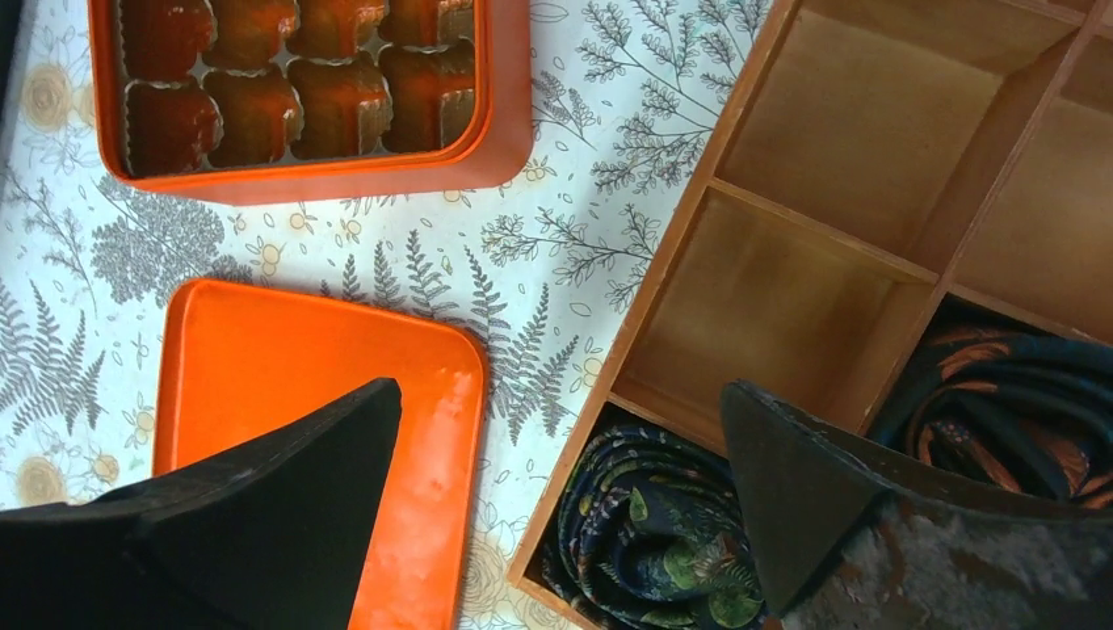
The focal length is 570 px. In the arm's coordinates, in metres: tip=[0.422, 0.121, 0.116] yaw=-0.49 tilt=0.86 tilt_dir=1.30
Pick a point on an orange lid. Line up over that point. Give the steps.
Orange lid: at (268, 351)
Where the gripper would land: (602, 363)
Offset right in the image ≈ -0.186 m
Offset up in the image ≈ -0.003 m
Image right, in the arm's axes = (cos(yaw), sin(yaw)) = (cos(-0.49), sin(-0.49)) = (0.882, -0.471)
Image up, in the arm's axes = (-sin(yaw), cos(yaw)) = (0.471, 0.882)
Move = offset right · image right + offset up · image up = -0.186 · (0.882, -0.471) + (-0.003) · (0.471, 0.882) = (-0.165, 0.085) m
New position = tip + move = (0.422, 0.121) + (-0.165, 0.085) = (0.257, 0.206) m
Distance to move = √((-0.165)² + 0.085²) = 0.186 m
Lined up to begin with (within 0.02 m)? 0.186 ≥ 0.02, so no
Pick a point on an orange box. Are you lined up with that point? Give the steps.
Orange box: at (481, 160)
Where the gripper would land: (602, 363)
Offset right in the image ≈ -0.049 m
Offset up in the image ≈ 0.079 m
Image right, in the arm's axes = (cos(yaw), sin(yaw)) = (cos(-0.49), sin(-0.49)) = (0.882, -0.471)
Image up, in the arm's axes = (-sin(yaw), cos(yaw)) = (0.471, 0.882)
Move = offset right · image right + offset up · image up = -0.049 · (0.882, -0.471) + 0.079 · (0.471, 0.882) = (-0.006, 0.093) m
New position = tip + move = (0.422, 0.121) + (-0.006, 0.093) = (0.416, 0.214) m
Distance to move = √((-0.006)² + 0.093²) = 0.093 m
Lined up (within 0.02 m)? 0.093 ≥ 0.02, so no
